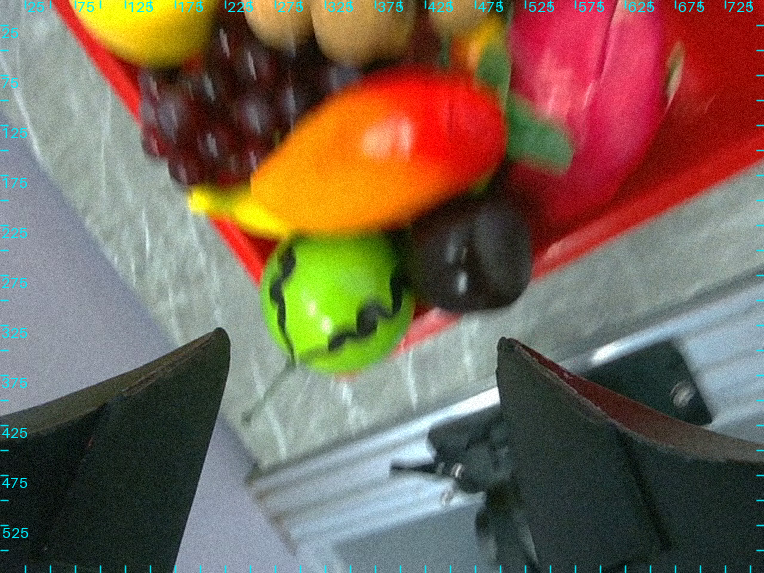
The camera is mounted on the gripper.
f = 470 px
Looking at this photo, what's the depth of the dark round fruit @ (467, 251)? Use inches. 8.2 in
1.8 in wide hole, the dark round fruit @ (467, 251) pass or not No
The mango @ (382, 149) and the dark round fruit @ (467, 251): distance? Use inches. 2.5 in
